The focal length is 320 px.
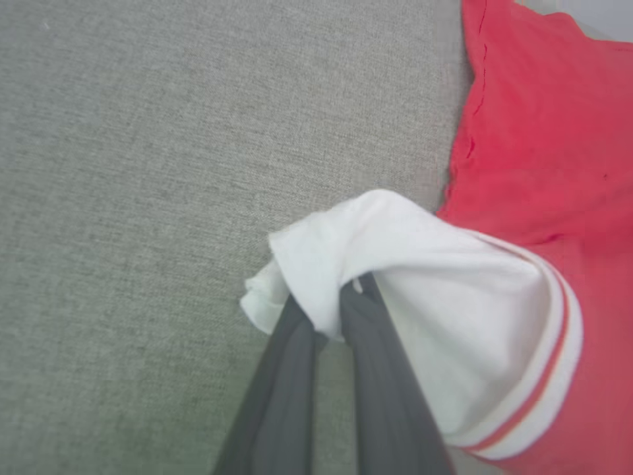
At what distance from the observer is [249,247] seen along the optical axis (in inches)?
5.47

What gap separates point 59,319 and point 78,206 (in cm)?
4.3

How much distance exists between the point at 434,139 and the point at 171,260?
14.5 cm

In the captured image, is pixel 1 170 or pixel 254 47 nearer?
pixel 1 170

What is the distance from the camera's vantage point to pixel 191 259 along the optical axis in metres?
0.134

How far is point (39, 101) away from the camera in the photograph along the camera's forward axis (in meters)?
0.144

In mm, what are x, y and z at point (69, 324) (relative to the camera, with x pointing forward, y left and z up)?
(121, 86, -31)

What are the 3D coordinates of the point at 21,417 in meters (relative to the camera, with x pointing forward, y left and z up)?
(0.112, 0.097, -0.059)

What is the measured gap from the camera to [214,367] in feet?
0.411

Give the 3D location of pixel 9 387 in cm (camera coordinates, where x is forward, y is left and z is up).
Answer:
(11.3, 10.2, -5.0)

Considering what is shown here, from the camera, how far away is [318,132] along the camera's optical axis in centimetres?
16.3

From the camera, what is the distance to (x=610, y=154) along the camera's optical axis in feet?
0.656

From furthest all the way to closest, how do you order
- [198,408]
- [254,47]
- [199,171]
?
[254,47] → [199,171] → [198,408]

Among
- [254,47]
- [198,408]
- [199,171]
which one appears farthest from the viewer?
[254,47]

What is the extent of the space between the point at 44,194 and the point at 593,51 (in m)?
0.383

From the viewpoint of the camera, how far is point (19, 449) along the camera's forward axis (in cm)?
11.0

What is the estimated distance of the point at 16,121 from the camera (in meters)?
0.139

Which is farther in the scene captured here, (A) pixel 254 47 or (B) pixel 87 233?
(A) pixel 254 47

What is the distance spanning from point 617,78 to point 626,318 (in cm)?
19.7

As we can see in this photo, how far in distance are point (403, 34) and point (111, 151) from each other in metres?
0.185

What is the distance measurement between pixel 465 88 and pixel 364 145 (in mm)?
92

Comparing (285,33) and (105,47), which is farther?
(285,33)

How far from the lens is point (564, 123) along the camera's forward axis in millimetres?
203
